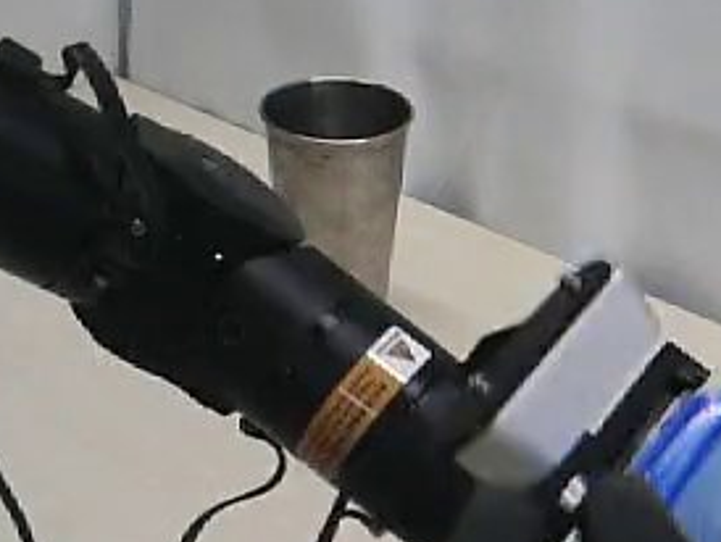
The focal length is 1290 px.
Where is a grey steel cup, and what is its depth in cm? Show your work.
Location: (335, 127)
Edge pixels: (270, 173), (398, 191)
Apparent size = √((398 - 270)² + (191 - 173)²) = 129 px
Actual size ≈ 7.5 cm
Depth = focal length · actual size / apparent size = 1290 · 7.5 / 129 = 75.0 cm
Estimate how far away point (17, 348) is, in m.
0.788
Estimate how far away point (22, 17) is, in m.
1.023
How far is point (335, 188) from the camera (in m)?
0.749
